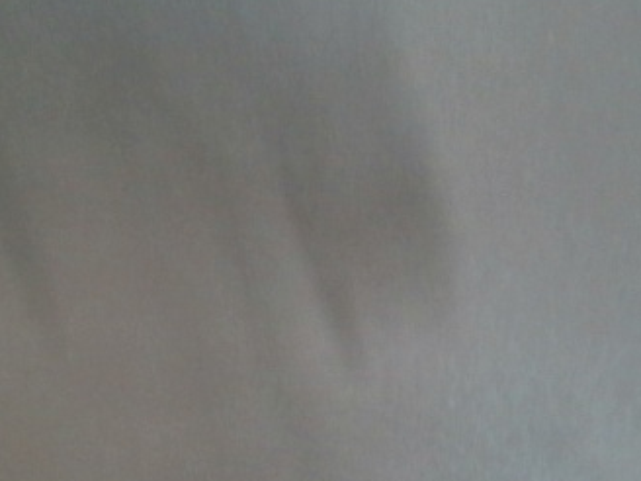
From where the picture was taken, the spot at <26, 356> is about 24.3 cm away.
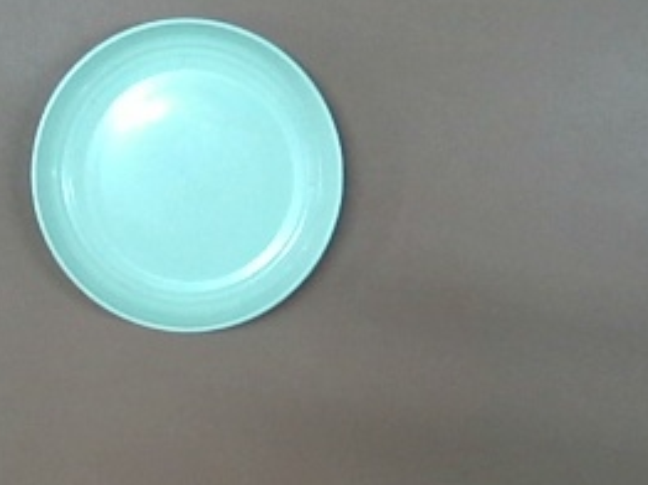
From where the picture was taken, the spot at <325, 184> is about 63.0 cm away.
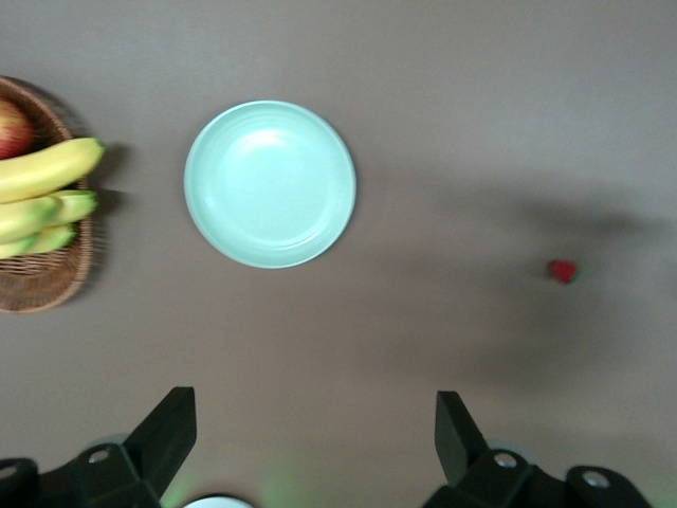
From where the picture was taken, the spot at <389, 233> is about 54.1 cm away.
